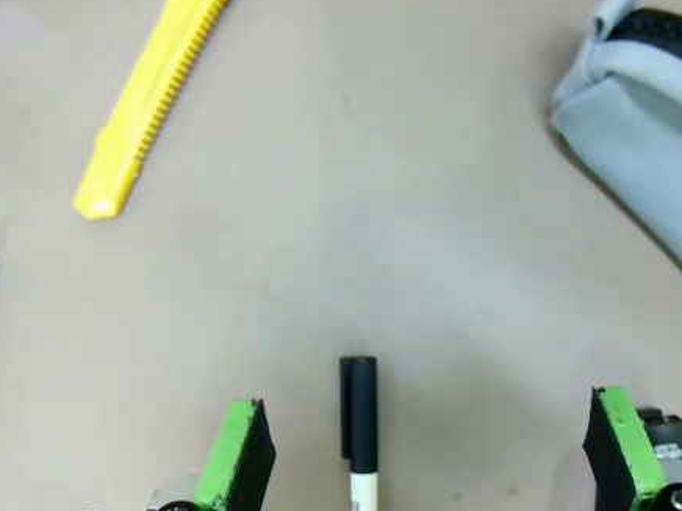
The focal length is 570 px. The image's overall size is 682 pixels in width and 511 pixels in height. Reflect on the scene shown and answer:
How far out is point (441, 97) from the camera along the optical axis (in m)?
0.261

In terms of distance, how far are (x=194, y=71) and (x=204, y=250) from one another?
8.7cm

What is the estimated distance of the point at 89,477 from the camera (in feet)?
0.774

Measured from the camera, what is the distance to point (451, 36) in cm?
26.5

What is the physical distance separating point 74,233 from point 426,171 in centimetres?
16.7

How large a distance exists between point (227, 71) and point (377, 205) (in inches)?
3.81

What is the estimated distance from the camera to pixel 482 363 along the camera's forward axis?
0.809 ft

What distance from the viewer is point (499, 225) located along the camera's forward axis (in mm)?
254

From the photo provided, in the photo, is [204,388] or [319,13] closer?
[204,388]

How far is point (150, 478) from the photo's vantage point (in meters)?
0.237

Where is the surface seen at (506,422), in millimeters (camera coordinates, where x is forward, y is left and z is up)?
(244, -74, -76)

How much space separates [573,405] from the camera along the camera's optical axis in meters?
0.245

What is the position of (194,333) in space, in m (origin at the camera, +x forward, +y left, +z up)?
(0.245, 0.065, -0.034)

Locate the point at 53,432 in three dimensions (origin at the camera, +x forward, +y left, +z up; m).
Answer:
(0.238, 0.137, -0.082)

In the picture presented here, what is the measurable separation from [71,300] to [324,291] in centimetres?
11.9

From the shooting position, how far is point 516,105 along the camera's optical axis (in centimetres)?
26.2

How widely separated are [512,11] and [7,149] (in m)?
0.268

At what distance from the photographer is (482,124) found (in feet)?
0.853

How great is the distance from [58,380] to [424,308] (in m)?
0.173
